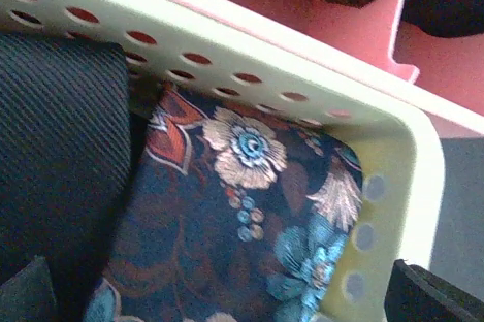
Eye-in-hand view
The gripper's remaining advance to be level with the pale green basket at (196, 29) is 2.1 centimeters.
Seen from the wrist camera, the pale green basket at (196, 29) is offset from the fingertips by 0.6 centimeters to the left.
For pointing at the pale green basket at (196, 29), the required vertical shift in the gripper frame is up.
